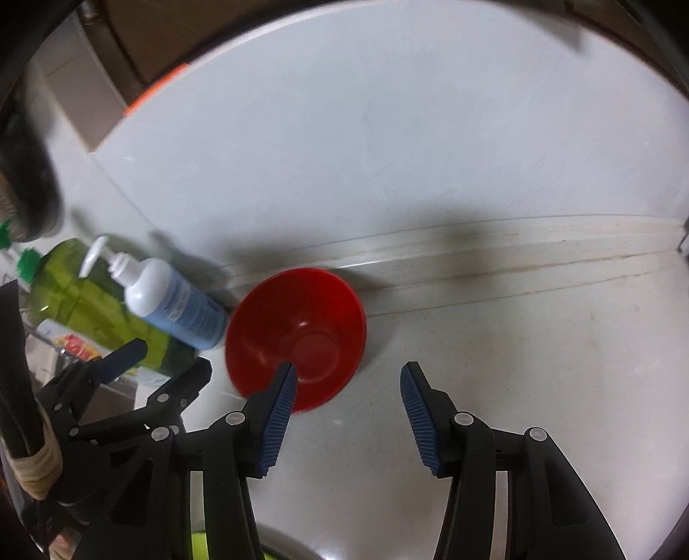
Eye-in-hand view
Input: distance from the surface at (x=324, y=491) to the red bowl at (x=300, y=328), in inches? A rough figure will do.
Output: 6
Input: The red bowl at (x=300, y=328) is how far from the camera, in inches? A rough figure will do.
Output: 10
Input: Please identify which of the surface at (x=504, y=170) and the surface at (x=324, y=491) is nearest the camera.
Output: surface at (x=504, y=170)
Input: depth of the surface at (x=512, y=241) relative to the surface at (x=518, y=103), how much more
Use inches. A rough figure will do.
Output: 4
